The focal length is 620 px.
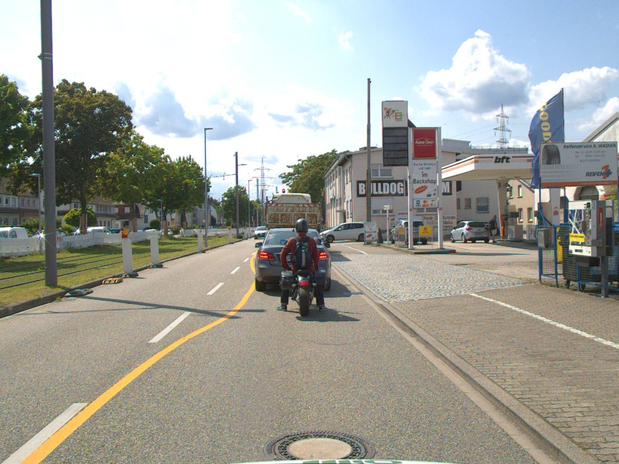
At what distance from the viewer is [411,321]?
9908mm

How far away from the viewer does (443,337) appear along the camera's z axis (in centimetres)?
835

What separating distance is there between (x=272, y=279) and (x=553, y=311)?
6371 millimetres

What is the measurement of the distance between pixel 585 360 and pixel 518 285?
7928 millimetres

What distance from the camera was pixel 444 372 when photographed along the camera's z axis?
679 cm

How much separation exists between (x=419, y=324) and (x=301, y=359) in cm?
287

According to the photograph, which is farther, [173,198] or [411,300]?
[173,198]

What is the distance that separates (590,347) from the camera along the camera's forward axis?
24.5 feet

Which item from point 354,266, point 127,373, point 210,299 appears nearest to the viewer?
point 127,373

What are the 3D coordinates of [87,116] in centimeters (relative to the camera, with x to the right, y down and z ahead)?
(-1612, -797, 4547)

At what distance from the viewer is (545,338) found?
810 centimetres

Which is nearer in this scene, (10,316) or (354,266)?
(10,316)

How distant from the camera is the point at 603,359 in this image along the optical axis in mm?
6764

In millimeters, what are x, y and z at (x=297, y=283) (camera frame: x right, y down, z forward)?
(-210, 863, 10931)

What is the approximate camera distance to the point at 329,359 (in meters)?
7.42

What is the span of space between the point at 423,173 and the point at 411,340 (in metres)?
24.3

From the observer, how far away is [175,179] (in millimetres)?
79426

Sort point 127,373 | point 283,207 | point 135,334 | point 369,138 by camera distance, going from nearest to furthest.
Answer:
point 127,373
point 135,334
point 283,207
point 369,138

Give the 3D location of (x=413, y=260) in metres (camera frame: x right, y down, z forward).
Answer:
(4.16, 1.07, 24.81)

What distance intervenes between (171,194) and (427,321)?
71719 millimetres

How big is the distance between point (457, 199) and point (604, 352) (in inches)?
2407

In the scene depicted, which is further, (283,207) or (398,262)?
(283,207)

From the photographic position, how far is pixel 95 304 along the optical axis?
13550 mm
